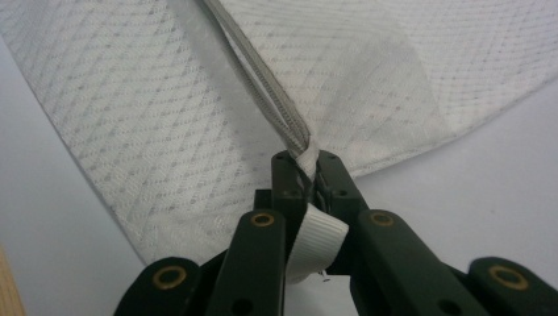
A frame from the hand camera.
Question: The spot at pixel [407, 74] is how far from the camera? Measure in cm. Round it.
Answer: ~16cm.

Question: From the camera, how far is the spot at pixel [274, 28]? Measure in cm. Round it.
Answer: ~16cm.

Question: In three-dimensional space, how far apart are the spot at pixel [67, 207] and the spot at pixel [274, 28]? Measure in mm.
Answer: ~136mm.

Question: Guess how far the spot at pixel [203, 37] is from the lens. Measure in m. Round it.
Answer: ~0.15m.

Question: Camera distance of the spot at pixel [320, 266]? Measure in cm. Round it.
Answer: ~8cm.

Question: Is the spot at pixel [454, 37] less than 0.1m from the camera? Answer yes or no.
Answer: No.

